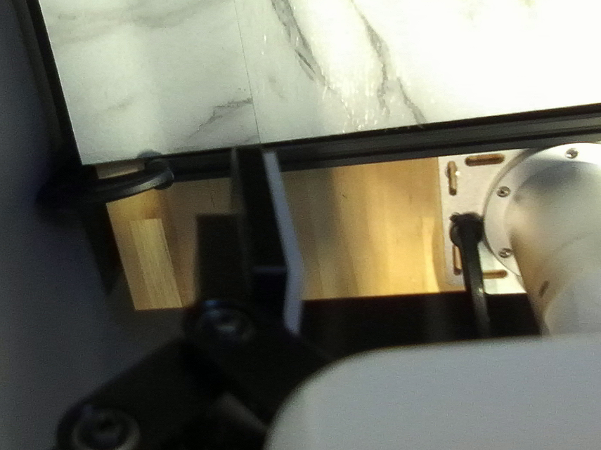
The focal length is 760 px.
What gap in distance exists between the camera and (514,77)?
0.590 meters

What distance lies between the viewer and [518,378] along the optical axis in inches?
3.14

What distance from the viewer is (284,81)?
598mm

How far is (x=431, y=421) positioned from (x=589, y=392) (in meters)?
0.016

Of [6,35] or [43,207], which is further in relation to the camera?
[43,207]

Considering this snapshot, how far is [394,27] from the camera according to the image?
22.63 inches

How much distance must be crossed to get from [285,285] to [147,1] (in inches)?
20.09

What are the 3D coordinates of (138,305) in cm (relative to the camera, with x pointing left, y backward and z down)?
(15.6, -72.4, 7.9)

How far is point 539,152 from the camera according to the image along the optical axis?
2.000 ft

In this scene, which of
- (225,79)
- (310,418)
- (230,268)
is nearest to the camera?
(310,418)

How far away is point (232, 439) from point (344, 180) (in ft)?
1.758

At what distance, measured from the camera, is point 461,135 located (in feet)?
1.991

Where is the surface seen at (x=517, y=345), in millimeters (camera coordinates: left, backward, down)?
(-22, -84, 12)

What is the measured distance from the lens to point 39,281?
617 millimetres

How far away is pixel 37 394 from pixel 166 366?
0.550 metres

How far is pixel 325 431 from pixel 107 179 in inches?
22.63

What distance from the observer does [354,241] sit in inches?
26.42

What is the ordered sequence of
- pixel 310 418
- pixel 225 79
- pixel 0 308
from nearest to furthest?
pixel 310 418 → pixel 0 308 → pixel 225 79

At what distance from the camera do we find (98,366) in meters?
0.727

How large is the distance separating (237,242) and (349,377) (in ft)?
0.137

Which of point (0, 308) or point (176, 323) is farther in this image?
point (176, 323)

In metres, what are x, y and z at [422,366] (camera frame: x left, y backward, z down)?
(-0.012, -0.080, 0.014)

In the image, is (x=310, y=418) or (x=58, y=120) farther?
(x=58, y=120)
